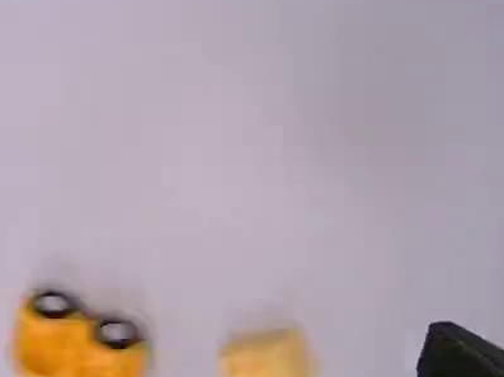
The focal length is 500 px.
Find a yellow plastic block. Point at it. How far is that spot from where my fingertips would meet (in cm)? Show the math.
Where the fingertips would meet: at (186, 354), depth ≈ 9.5 cm
Yellow plastic block: at (267, 366), depth ≈ 28.6 cm
Forward = object depth - fingertip depth = 28.6 - 9.5 = 19.1 cm
Right of the fingertips ≈ 4.8 cm
Down from the fingertips ≈ 7.7 cm
Distance = √(forward² + right² + down²) = √(19.1² + 4.8² + 7.7²) = 21.1 cm
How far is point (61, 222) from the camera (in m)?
0.33
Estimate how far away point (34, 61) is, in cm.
31.2
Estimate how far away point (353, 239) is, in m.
0.27
